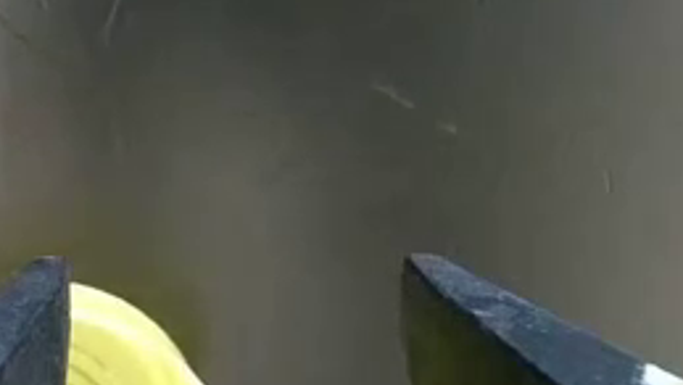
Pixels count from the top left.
Query: Estimate the distance between the camera and pixel (507, 19).
Result: 27.3 cm
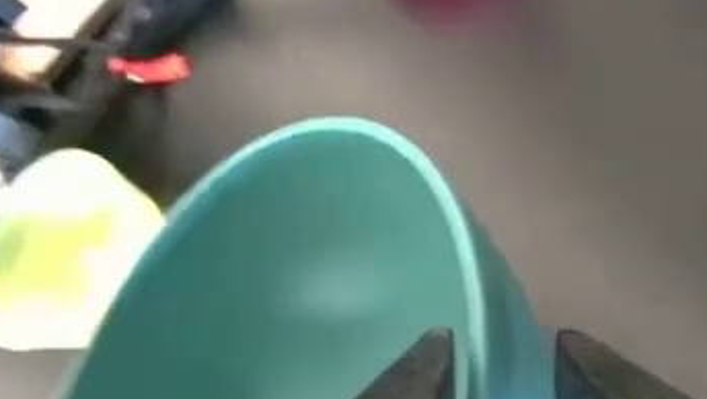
Query: Estimate the distance between the camera and pixel (169, 184).
Result: 43.6 cm
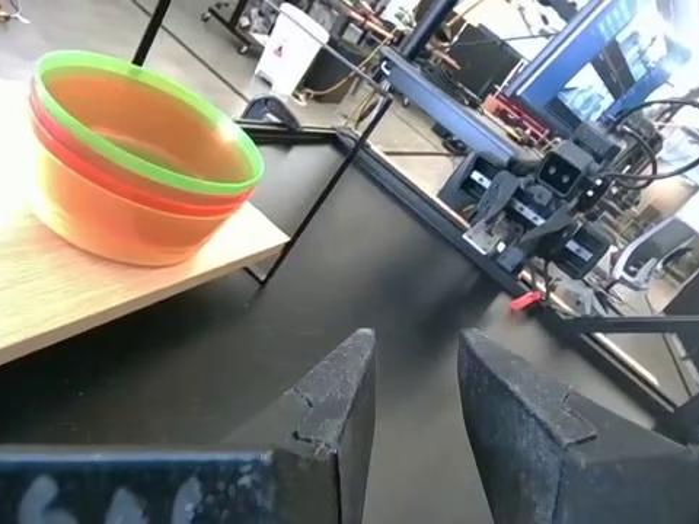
Query: Estimate the distance between the camera and pixel (466, 485).
Result: 34.1 cm
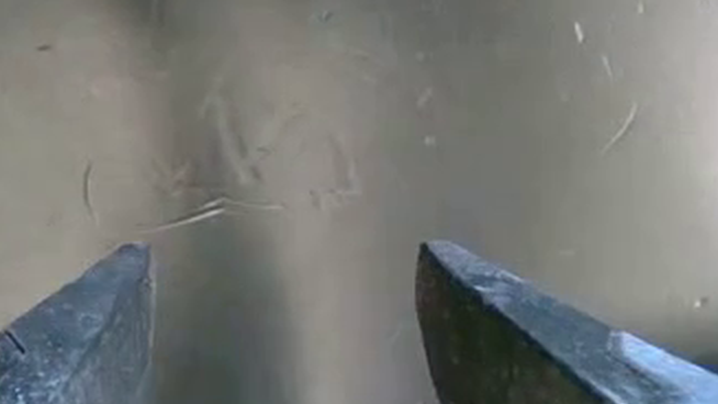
Query: Estimate the distance between the camera and pixel (714, 242).
Result: 21.2 cm
